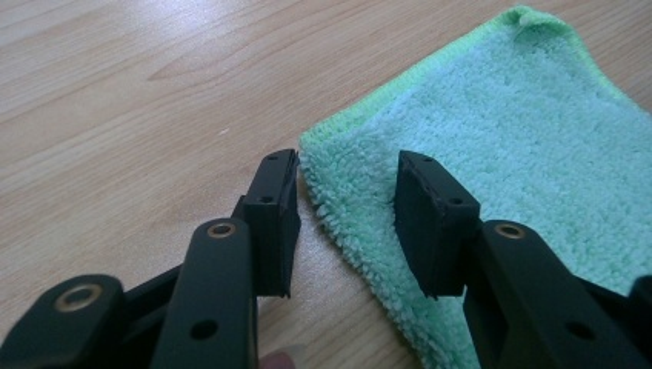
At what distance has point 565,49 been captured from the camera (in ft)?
0.40

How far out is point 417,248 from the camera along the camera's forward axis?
82mm

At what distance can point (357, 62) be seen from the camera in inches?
5.45

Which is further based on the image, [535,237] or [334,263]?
[334,263]

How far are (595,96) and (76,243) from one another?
0.18 m

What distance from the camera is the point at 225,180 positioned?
0.11 metres

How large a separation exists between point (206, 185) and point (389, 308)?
0.231ft

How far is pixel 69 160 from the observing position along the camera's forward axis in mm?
113

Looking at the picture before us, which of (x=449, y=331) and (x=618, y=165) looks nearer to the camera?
(x=449, y=331)

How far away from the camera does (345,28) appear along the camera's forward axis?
5.75 inches

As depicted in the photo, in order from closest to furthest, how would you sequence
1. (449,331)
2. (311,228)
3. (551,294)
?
(551,294) → (449,331) → (311,228)

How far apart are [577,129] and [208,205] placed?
0.414 ft

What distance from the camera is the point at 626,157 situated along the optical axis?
0.355ft

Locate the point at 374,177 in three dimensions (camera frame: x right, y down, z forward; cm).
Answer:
(1.5, -0.2, 10.1)

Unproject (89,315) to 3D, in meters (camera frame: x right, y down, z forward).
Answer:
(-0.036, 0.020, 0.050)

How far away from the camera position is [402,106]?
0.351 feet

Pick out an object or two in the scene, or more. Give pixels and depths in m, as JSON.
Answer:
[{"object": "towel", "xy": [508, 131], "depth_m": 0.109}]

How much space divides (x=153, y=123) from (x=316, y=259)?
0.08 meters
